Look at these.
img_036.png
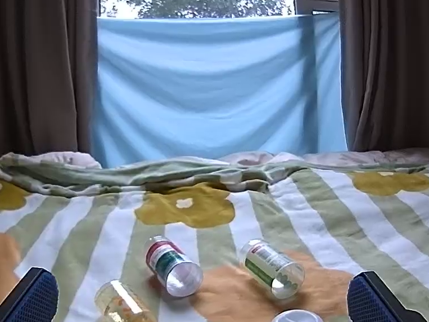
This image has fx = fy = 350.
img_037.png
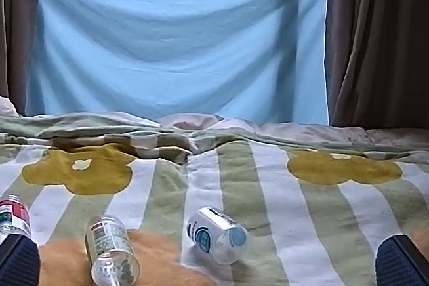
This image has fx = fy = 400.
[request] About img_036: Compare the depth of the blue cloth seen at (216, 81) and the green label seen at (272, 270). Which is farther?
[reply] The blue cloth.
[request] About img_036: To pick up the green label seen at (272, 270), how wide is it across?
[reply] 0.057 m.
